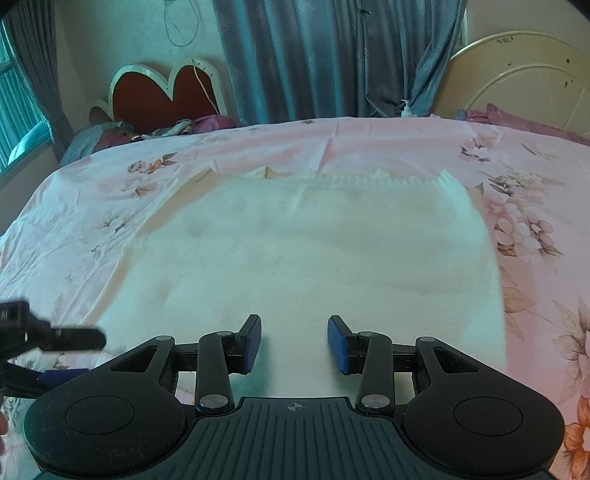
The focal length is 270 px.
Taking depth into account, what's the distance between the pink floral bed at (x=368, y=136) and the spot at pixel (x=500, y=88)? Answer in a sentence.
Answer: distance from the pink floral bed at (x=368, y=136) to the spot at pixel (x=500, y=88) is roughly 54.6 inches
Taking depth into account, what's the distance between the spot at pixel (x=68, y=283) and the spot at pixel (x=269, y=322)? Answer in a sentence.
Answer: distance from the spot at pixel (x=68, y=283) to the spot at pixel (x=269, y=322) is roughly 11.4 inches
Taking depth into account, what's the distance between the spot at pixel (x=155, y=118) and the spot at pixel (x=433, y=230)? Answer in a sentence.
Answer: distance from the spot at pixel (x=155, y=118) to the spot at pixel (x=433, y=230) is roughly 79.6 inches
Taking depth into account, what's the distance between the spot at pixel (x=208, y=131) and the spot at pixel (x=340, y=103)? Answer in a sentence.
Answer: distance from the spot at pixel (x=208, y=131) to the spot at pixel (x=340, y=103) is roughly 30.5 inches
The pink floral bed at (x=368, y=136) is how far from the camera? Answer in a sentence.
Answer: The z-distance from the camera to the pink floral bed at (x=368, y=136) is 15.8 inches.
